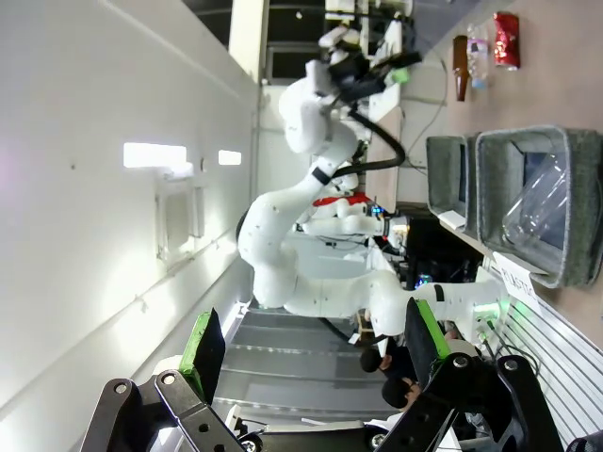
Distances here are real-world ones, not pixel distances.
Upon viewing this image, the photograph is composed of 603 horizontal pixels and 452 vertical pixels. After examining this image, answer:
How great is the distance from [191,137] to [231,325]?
249.4 cm

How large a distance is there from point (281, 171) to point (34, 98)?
4333 millimetres

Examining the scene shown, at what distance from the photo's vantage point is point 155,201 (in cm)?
260.3

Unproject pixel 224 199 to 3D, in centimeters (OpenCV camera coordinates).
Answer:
(-97.6, -42.4, 427.3)

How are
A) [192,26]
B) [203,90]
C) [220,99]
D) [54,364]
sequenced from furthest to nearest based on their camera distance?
1. [220,99]
2. [203,90]
3. [192,26]
4. [54,364]

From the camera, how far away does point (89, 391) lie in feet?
5.581

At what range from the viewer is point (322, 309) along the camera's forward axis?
0.882 m

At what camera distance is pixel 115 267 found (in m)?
2.087

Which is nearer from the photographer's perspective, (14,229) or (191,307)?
(14,229)

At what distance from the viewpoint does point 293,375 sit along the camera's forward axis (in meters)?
3.855

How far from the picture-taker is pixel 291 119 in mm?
700

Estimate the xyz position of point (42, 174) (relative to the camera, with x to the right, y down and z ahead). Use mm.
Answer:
(-1311, -294, 1375)

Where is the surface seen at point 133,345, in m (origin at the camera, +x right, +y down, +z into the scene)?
(-1.256, 0.839, 2.261)

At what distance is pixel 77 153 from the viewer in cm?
163.8

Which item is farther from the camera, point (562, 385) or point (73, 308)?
point (73, 308)

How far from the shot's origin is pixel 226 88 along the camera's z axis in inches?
158.59

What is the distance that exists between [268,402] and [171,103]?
314.7cm

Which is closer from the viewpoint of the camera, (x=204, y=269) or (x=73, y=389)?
(x=73, y=389)

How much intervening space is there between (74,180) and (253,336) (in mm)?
3386

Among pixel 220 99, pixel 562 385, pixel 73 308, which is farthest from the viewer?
pixel 220 99

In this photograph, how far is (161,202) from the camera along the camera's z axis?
270.5 cm

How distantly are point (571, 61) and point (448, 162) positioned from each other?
55.4 cm

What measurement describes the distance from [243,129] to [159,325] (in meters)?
3.171
